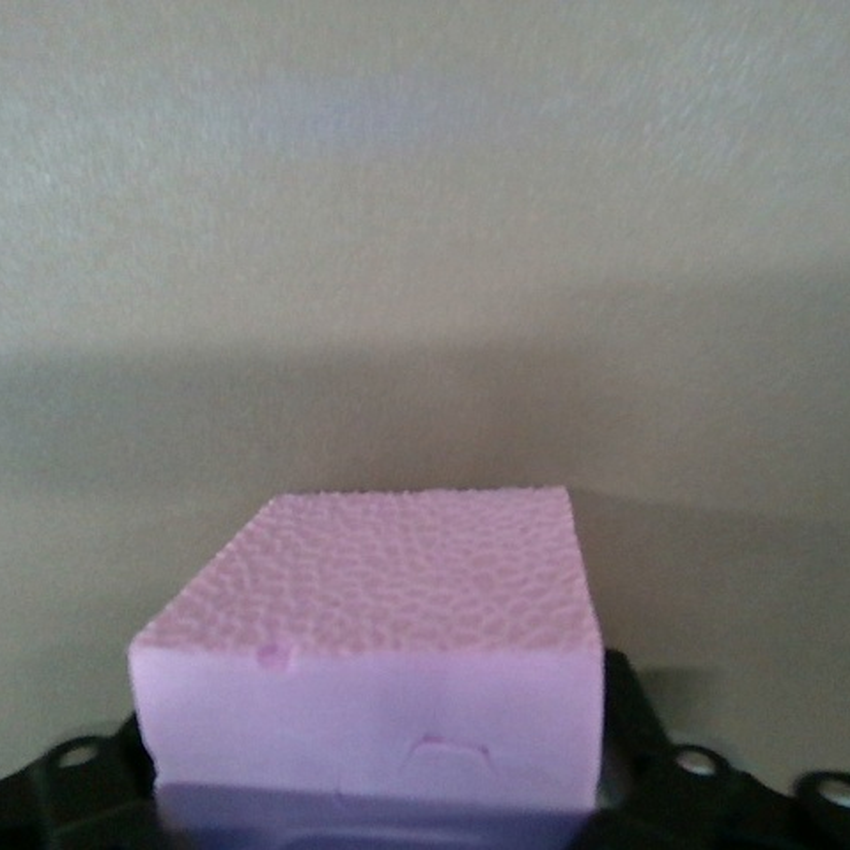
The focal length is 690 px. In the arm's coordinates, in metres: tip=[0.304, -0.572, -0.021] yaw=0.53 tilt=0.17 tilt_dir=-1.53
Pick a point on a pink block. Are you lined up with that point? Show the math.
Pink block: at (383, 645)
Going straight down, the gripper lands at: (408, 692)
Error right in the image ~ 0.009 m, ignoring height (the point only appears left of the landing spot because of the viewpoint)
Error up in the image ~ 0.053 m
Image right, in the arm's axes = (cos(yaw), sin(yaw)) = (cos(0.53), sin(0.53)) = (0.863, 0.506)
Image up, in the arm's axes = (-sin(yaw), cos(yaw)) = (-0.506, 0.863)
Move = error right * image right + error up * image up = 0.009 * (0.863, 0.506) + 0.053 * (-0.506, 0.863) = (-0.019, 0.050) m
Target = tip + move = (0.304, -0.572) + (-0.019, 0.050) = (0.285, -0.522) m
Distance to move = sqrt((-0.019)**2 + 0.050**2) = 0.053 m
Lined up (within 0.02 m)? 0.053 >= 0.02, so no
